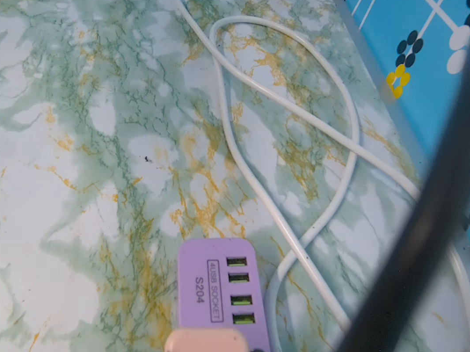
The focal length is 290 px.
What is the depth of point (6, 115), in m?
0.259
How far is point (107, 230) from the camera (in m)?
0.217
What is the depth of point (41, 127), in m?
0.257
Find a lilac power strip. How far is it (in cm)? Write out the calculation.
Location: (219, 288)
Endpoints: (178, 300), (261, 298)
Size in pixels = √((261 - 178)² + (300 - 298)²) = 83 px
Actual size ≈ 4.9 cm
Distance = focal length · actual size / size in pixels = 290 · 4.9 / 83 = 17.1 cm
